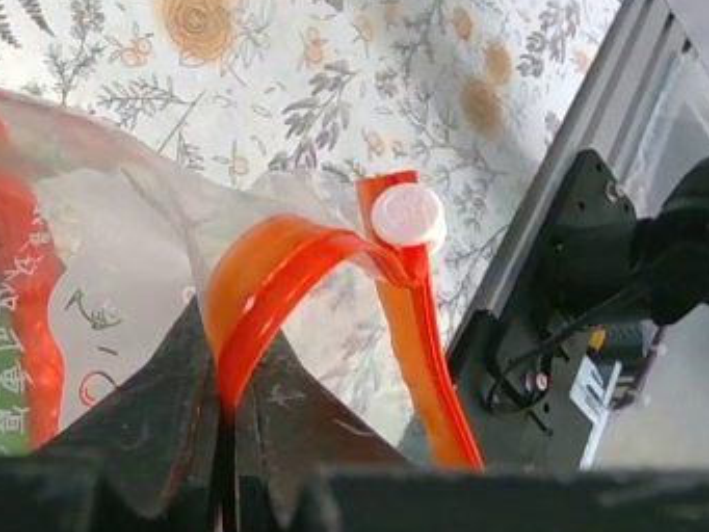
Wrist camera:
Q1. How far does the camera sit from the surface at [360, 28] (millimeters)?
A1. 520

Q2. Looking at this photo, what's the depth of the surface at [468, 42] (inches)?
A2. 23.2

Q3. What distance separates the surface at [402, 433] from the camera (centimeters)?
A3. 49.6

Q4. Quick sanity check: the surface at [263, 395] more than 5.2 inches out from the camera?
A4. nope

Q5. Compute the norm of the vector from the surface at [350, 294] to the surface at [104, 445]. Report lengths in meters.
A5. 0.398

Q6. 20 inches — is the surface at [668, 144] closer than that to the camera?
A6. nope

